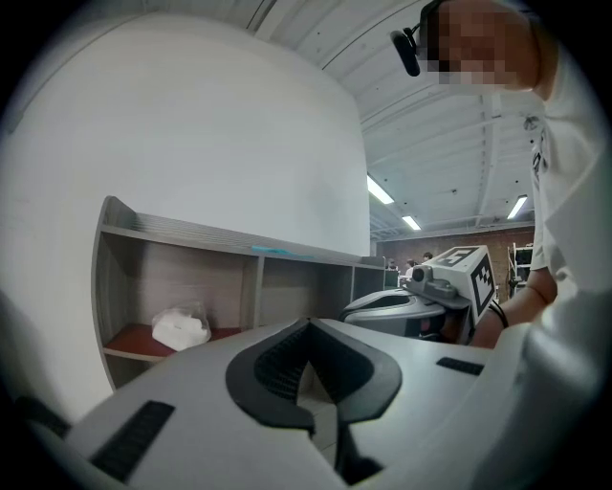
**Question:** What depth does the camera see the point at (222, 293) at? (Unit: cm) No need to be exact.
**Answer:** 35 cm.

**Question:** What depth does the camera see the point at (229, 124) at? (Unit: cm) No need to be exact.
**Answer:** 37 cm.

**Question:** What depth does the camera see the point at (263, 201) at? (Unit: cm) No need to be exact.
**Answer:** 44 cm.

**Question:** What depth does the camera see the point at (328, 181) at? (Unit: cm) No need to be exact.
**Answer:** 63 cm.

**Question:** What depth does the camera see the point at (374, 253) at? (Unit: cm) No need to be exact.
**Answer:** 480 cm.

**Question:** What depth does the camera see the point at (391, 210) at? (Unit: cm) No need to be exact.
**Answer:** 337 cm.

